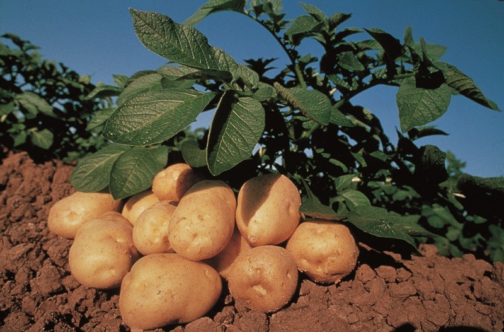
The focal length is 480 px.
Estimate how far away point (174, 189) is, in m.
0.537
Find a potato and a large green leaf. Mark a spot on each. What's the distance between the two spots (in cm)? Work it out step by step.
Potato: pixel (167, 291), depth ≈ 43.9 cm
Large green leaf: pixel (155, 115), depth ≈ 39.5 cm
Gap across the image ≈ 15.5 cm
Depth gap = 43.9 - 39.5 = 4.4 cm
Total distance = sqrt(gap across the image^2 + depth gap^2) = sqrt(15.5^2 + 4.4^2) = 16.1 cm
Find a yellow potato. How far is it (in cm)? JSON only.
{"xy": [203, 220], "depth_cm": 45.2}
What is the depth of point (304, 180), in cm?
53.8
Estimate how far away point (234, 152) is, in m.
0.384
